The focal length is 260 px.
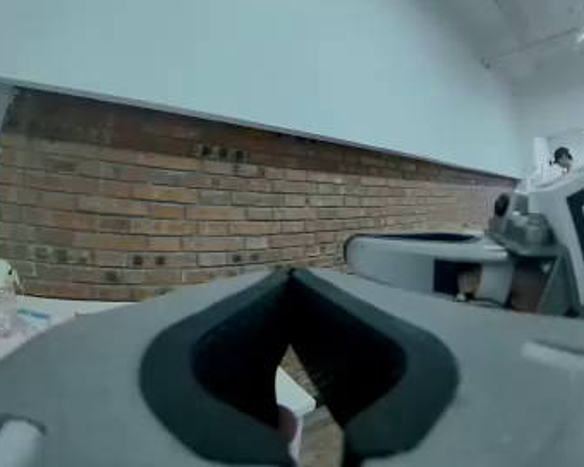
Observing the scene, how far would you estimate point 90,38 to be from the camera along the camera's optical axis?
0.507 m

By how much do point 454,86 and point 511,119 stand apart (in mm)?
2297

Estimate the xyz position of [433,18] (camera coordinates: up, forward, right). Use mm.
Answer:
(1768, 1542, 1278)

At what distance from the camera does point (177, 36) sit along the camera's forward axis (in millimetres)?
646

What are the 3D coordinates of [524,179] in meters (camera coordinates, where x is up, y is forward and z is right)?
(0.574, 3.209, 3.620)

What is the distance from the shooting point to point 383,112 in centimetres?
124.2

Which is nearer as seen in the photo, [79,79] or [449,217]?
[79,79]

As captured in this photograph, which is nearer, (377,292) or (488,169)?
(377,292)

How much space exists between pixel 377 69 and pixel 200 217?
1186 millimetres

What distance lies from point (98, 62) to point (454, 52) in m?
2.725

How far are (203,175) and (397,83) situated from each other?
123.0 cm

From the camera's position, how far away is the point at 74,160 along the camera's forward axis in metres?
0.688

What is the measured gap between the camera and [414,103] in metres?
1.411

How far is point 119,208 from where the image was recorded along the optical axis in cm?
79.9

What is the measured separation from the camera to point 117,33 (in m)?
0.545

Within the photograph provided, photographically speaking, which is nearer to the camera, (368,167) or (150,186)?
(150,186)

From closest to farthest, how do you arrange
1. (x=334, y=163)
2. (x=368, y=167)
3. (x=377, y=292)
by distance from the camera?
(x=377, y=292), (x=334, y=163), (x=368, y=167)

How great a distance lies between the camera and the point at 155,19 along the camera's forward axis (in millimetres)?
590

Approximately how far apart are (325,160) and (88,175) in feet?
3.322

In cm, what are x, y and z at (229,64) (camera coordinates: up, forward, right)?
(58.3, 76.3, -23.0)

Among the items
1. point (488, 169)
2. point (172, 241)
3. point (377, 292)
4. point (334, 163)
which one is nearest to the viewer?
point (377, 292)

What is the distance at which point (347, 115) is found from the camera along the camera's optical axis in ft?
3.606

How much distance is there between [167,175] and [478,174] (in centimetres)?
296.0
